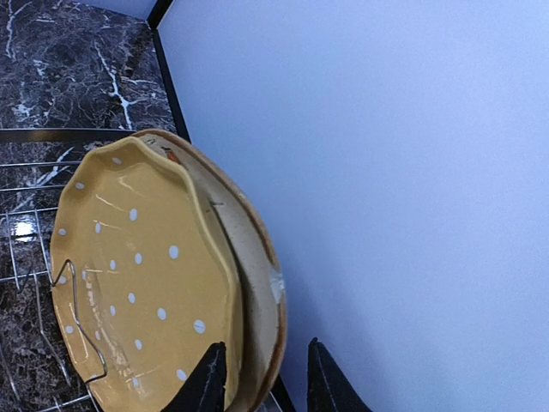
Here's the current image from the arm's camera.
1. Which is nearer to us in this shot, the cream plate located at 257,292 or the surface at 50,156?
cream plate located at 257,292
2. Is the surface at 111,327 nearer the camera than the surface at 446,75, or is it the reverse?
surface at 111,327
3. So how far away from us is the surface at 270,277 in this picture? Give it in centimetres.
11.8
4. Would you say the surface at 93,118 lies more than 20 cm from where the camera is? Reply YES or NO.
YES
5. Who is nearer to the camera, the surface at 263,295 or the surface at 414,338?
surface at 263,295
